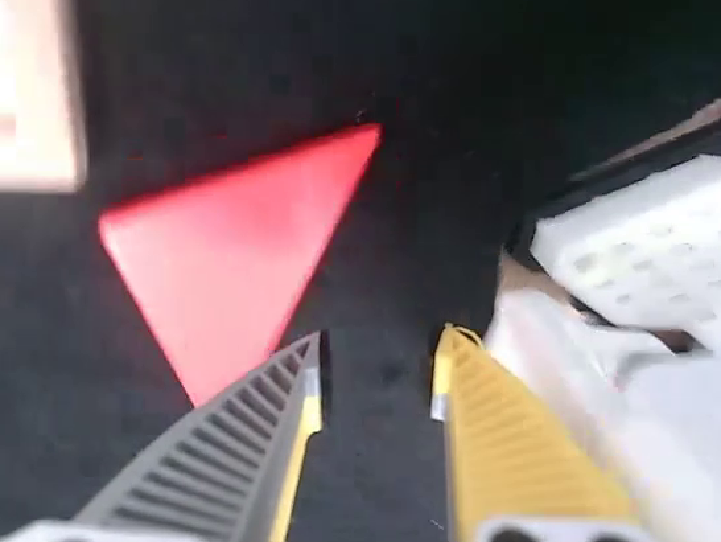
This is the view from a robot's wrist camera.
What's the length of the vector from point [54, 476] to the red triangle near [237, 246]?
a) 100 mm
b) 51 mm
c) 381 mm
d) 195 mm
a)
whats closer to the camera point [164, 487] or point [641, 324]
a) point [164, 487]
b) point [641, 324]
a)
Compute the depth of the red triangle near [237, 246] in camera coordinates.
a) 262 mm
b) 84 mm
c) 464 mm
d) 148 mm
d)
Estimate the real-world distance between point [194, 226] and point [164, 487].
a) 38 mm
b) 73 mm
b)
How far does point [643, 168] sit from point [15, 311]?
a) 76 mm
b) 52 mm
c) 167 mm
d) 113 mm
c)
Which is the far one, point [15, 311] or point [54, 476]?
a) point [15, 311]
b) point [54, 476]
b)
